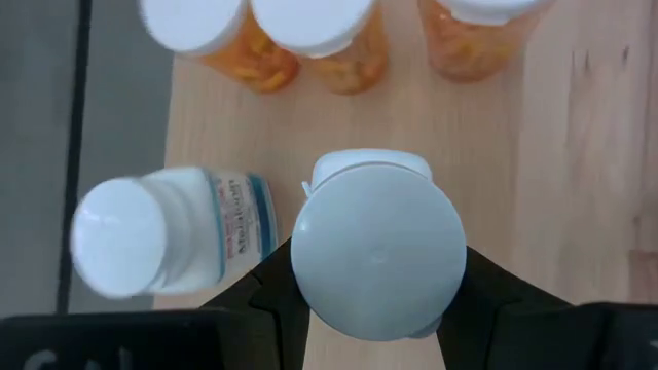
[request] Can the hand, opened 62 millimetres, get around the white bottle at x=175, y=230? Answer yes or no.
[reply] yes
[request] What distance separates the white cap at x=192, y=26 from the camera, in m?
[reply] about 0.126 metres
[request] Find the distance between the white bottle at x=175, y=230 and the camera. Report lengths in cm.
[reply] about 11.2 centimetres
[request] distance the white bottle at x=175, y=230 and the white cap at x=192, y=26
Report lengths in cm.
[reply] about 7.8 centimetres
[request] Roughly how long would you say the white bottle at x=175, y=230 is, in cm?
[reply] about 8.5 centimetres
